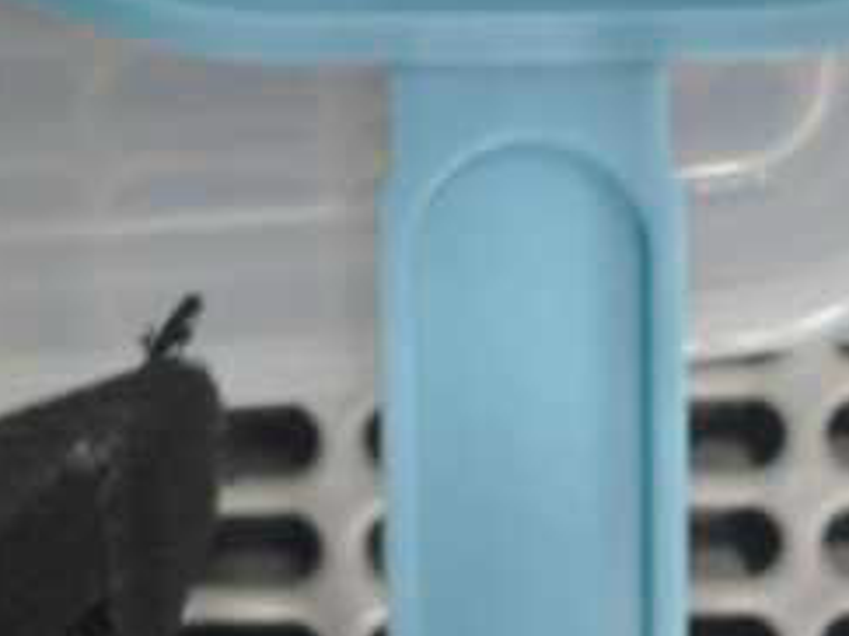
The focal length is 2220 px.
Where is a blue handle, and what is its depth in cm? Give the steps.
Pixel: (518, 525)
Edges: (385, 541), (685, 536)
Size in pixels = sqrt((685 - 385)^2 + (541 - 536)^2) = 300 px
Real size: about 2.6 cm
Depth = focal length * real size / size in pixels = 2220 * 2.6 / 300 = 19.2 cm
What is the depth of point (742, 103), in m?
0.190
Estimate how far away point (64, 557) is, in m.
0.126
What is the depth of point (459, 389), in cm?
18.9
